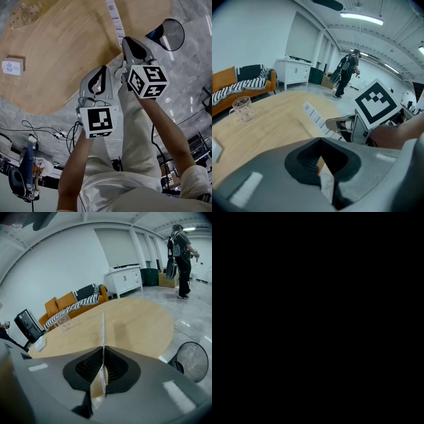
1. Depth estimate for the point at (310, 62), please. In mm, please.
about 2723 mm
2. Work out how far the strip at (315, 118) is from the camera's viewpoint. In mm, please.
about 248 mm
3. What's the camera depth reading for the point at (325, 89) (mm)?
about 2445 mm
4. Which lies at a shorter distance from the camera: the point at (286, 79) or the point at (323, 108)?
the point at (323, 108)
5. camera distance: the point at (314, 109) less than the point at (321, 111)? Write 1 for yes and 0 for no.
1
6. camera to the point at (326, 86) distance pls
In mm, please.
about 2727 mm
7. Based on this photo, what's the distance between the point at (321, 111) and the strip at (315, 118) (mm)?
about 155 mm
